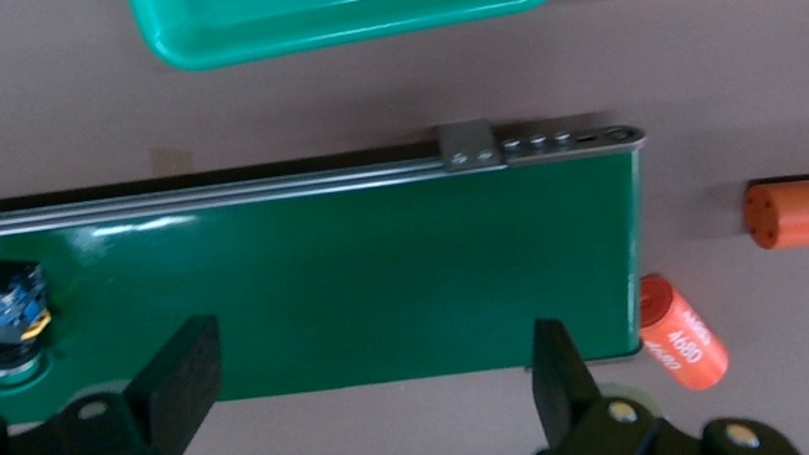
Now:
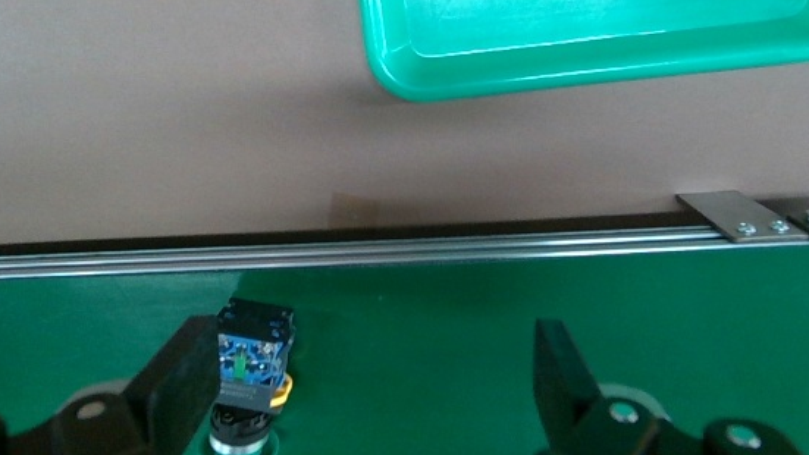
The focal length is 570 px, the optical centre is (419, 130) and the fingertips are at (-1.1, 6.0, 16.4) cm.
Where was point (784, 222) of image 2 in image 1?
[492, 150]
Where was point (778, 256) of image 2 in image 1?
[475, 181]
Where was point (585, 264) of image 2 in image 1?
[306, 203]
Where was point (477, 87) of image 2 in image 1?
[247, 54]
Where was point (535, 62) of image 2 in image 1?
[294, 27]
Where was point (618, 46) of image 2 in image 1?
[364, 8]
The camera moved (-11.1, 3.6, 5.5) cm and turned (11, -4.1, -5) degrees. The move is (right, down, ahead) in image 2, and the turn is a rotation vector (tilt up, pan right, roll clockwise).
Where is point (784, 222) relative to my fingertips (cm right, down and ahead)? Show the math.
Same point in image 1: (492, 150)
Lens distortion: small
With the camera's turn undone = (492, 150) rotated by (-11, 4.1, 5) degrees = (530, 271)
Disparity in x = 530 − 784 = -254 px
Pixels from centre = 530 − 419 = 111 px
Depth = (focal length × move right − pixels from centre × move ahead) / disparity = (570 × (-11.1) − 111 × 5.5) / (-254) = (-6327 − 610.5) / (-254) = -6937.5 / (-254) = 27.3 cm
Right of the camera ≈ 17.7 cm
Down from the camera ≈ 4.5 cm
From the fingertips = (right, down, depth) − fingertips = (17.7, 4.5, 27.3) − (-1.1, 6.0, 16.4) = (18.8, -1.5, 10.9) cm
If I closed now, would that point be between the fingertips? no
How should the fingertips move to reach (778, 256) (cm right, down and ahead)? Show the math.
Same point in image 1: (475, 181)
Lens distortion: small
With the camera's turn undone = (475, 181) rotated by (-11, 4.1, 5) degrees = (510, 302)
Disparity in x = 510 − 778 = -268 px
Pixels from centre = 510 − 419 = 91 px
Depth = (focal length × move right − pixels from centre × move ahead) / disparity = (570 × (-11.1) − 91 × 5.5) / (-268) = (-6327 − 500.5) / (-268) = -6827.5 / (-268) = 25.5 cm
Right of the camera ≈ 16.3 cm
Down from the camera ≈ 5.7 cm
From the fingertips = (right, down, depth) − fingertips = (16.3, 5.7, 25.5) − (-1.1, 6.0, 16.4) = (17.4, -0.3, 9.1) cm
If I closed now, would that point be between the fingertips? no
